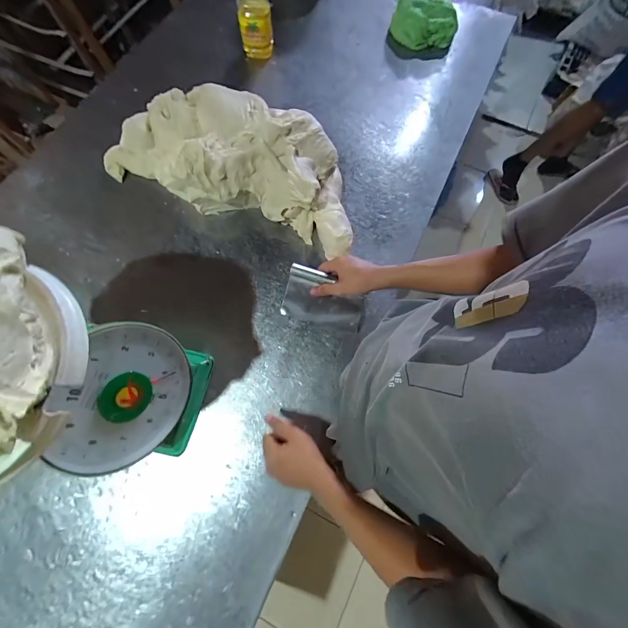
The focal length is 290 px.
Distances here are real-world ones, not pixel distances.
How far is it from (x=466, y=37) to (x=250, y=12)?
59.8 centimetres

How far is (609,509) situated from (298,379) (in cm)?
44.6

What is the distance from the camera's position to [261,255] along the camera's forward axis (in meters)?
0.601

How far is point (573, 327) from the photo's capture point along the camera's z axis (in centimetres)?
16.4

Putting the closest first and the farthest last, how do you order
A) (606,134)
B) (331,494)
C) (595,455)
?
(595,455) → (331,494) → (606,134)

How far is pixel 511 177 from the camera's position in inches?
69.07

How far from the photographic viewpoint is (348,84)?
0.755 m

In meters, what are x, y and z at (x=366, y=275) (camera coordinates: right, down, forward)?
(0.090, -0.065, 0.488)

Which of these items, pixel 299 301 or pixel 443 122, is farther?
pixel 443 122

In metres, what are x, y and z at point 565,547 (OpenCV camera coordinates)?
(0.106, 0.098, 0.121)

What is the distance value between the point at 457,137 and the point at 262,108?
1.592ft

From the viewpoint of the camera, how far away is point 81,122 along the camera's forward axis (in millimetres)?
707

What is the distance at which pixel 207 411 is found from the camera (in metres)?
0.523

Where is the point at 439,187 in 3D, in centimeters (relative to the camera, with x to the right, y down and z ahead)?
(29.4, -29.5, 67.1)

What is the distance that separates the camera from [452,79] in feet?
2.590

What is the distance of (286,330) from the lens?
0.556 meters

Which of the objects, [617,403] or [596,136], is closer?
[617,403]

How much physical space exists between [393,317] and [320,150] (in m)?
0.376

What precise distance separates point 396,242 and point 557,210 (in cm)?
30.5

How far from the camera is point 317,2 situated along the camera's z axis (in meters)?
0.850

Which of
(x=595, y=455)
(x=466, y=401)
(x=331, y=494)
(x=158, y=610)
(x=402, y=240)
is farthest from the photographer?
(x=402, y=240)

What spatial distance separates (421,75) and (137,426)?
3.377ft

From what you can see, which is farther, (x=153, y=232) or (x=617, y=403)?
(x=153, y=232)
